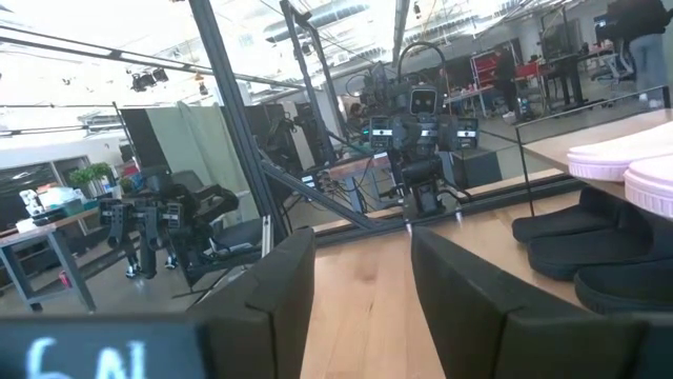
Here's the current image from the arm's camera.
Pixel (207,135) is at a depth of 3.6 meters.
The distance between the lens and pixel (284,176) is 0.8 meters.
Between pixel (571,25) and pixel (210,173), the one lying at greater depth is pixel (571,25).
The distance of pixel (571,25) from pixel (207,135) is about 4.8 meters.
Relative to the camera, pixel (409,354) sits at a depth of 0.4 meters.
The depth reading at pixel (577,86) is 4.6 meters.
